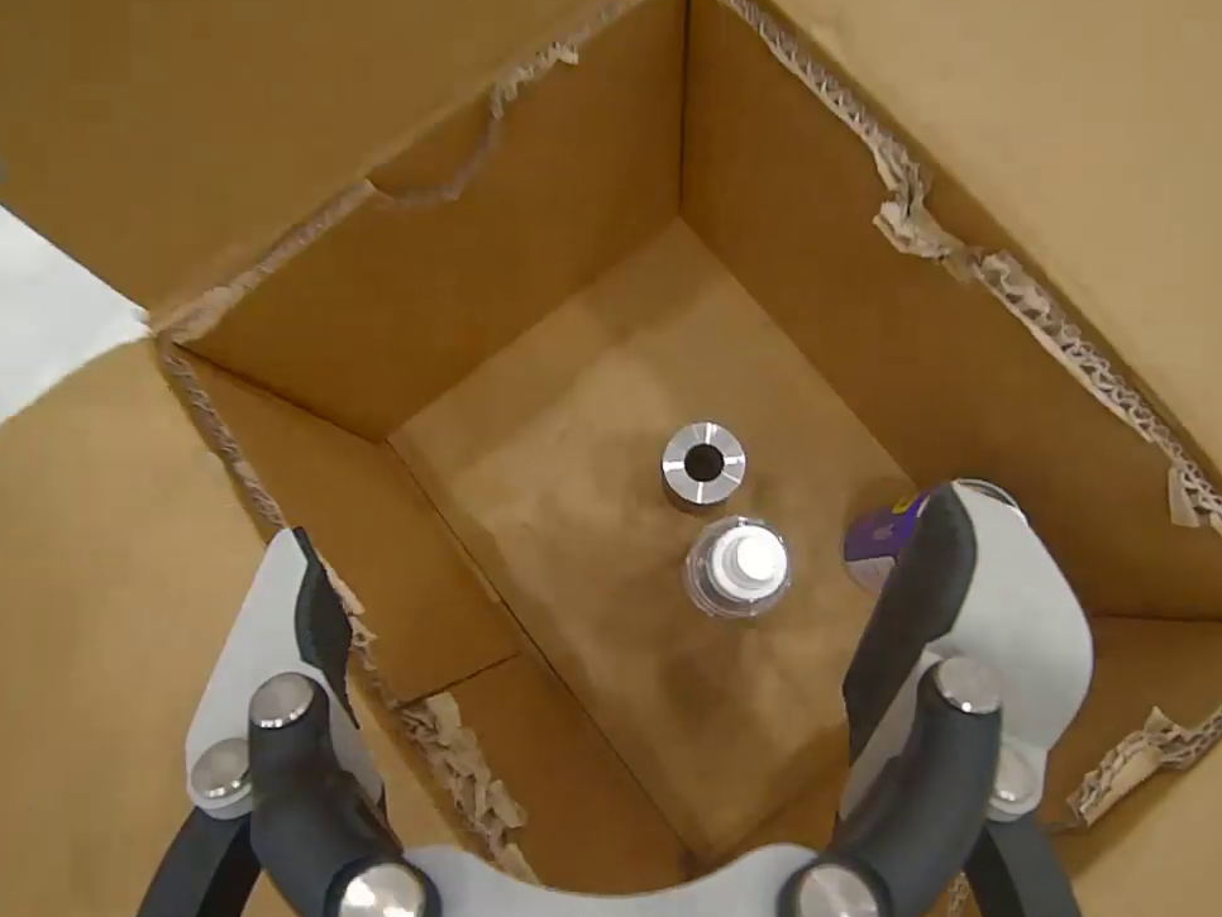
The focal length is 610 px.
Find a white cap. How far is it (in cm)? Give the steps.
Location: (749, 562)
Edges: (707, 562), (787, 562)
Size in pixels = 787 - 707 = 80 px
Real size ≈ 2.8 cm
Depth = focal length · real size / size in pixels = 610 · 2.8 / 80 = 21.4 cm
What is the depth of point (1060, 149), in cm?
18.8
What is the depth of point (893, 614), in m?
0.096
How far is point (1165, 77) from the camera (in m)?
0.181
